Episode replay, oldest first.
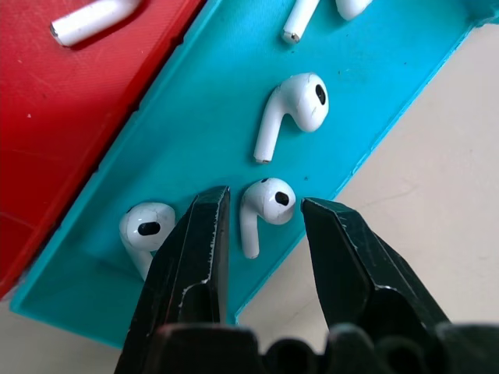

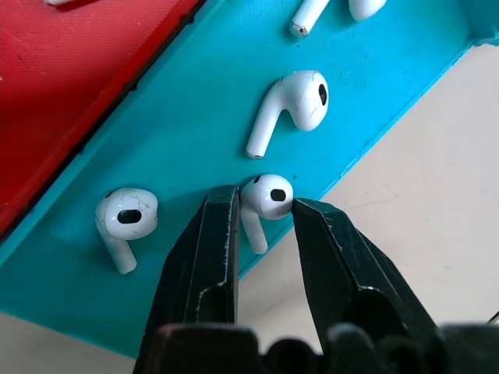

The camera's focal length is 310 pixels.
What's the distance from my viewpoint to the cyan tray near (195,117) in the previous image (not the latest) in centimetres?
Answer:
around 9.4cm
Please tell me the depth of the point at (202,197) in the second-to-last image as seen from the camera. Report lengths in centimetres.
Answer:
around 9.6cm
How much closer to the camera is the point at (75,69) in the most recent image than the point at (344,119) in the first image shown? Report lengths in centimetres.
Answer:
2.9cm
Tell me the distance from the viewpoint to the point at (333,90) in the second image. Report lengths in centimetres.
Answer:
around 10.1cm
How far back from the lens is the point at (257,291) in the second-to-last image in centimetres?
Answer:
around 11.8cm
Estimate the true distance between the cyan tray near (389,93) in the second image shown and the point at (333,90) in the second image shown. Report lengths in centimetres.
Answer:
around 2.3cm
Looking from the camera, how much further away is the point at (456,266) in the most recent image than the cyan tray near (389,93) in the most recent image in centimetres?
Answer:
around 4.7cm
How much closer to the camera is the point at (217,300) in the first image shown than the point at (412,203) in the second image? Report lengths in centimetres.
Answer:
7.0cm
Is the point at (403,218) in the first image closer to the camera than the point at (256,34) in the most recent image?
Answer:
no
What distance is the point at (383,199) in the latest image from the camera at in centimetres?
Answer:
around 12.5cm
